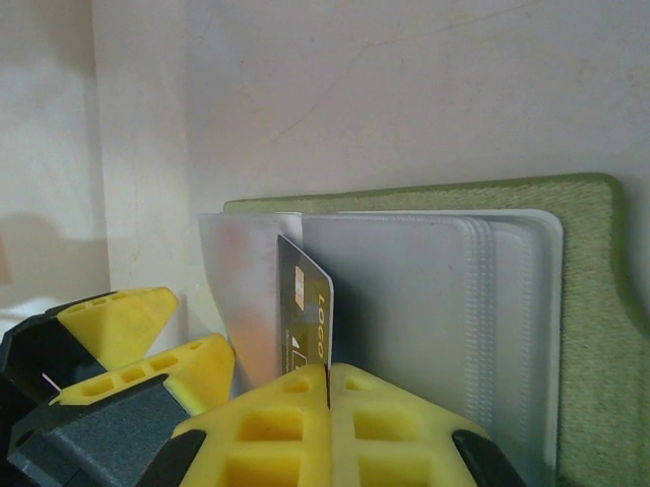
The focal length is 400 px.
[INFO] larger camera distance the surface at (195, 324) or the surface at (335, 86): The surface at (195, 324).
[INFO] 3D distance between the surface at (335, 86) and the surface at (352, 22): 1.7 cm.
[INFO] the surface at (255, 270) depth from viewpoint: 15.7 cm.
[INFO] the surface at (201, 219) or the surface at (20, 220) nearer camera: The surface at (201, 219).
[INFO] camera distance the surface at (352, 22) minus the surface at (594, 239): 4.5 cm.
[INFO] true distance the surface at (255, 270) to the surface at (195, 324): 11.2 cm.
